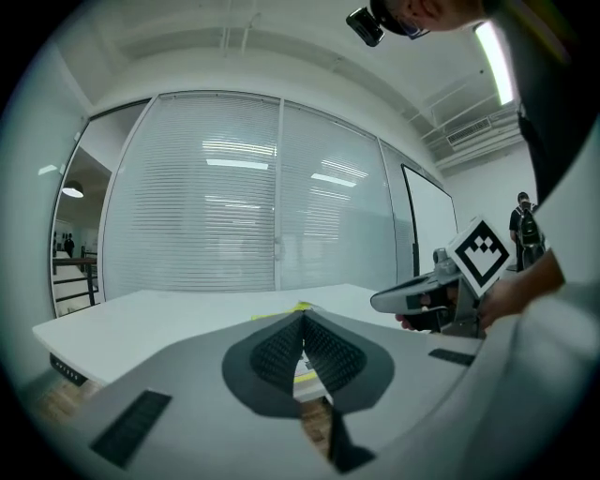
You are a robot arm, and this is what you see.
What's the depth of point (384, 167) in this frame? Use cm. Approximately 118.0cm.
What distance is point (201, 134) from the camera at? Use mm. Approximately 655mm.
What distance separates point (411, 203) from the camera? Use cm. Approximately 73.8cm.
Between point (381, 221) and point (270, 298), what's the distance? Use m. Approximately 1.018m.
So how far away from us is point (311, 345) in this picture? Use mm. Approximately 90mm.
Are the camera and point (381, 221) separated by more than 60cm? Yep.
